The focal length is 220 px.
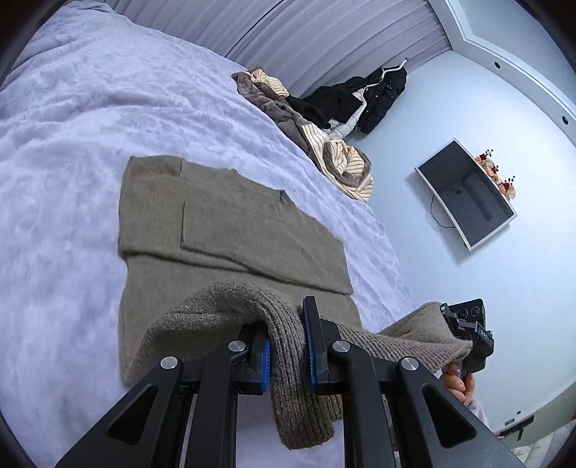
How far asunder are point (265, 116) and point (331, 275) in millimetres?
598

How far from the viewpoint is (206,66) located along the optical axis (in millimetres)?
682

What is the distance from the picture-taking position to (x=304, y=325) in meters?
0.10

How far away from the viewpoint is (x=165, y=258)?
23.1 cm

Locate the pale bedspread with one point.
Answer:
(90,118)

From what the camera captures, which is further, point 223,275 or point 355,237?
point 355,237

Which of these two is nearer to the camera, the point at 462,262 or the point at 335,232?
the point at 335,232

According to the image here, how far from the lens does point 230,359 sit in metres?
0.07

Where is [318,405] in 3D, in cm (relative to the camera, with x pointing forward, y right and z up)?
(7.2, 1.1, -6.5)

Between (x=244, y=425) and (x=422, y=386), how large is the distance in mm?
205

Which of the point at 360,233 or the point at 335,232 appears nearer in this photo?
the point at 335,232

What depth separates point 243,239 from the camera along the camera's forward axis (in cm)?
33.1

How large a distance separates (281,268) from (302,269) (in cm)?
5.1

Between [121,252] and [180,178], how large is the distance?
0.521ft

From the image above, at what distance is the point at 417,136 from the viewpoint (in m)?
1.47

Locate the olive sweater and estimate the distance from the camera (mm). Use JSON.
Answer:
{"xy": [230, 230], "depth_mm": 325}

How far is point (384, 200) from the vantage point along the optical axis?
1.62m

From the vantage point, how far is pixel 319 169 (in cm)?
74.6

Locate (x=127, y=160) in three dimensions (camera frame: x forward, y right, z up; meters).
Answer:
(0.252, -0.245, 0.129)
